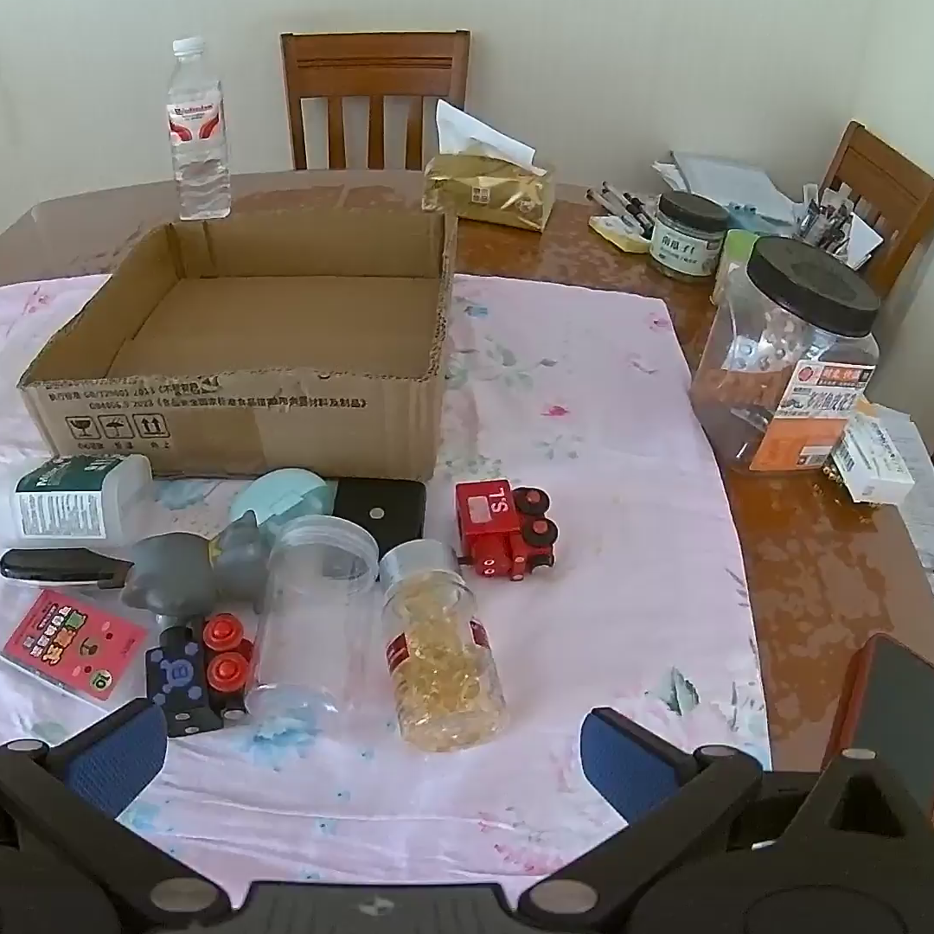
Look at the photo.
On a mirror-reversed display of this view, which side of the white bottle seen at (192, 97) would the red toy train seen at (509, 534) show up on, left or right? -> left
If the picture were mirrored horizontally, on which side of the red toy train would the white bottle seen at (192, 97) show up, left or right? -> right
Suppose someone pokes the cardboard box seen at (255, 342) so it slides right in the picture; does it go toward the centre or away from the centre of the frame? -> toward the centre
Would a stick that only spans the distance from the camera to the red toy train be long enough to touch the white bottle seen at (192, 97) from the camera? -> no
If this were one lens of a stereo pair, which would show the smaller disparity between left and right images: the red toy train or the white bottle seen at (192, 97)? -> the white bottle
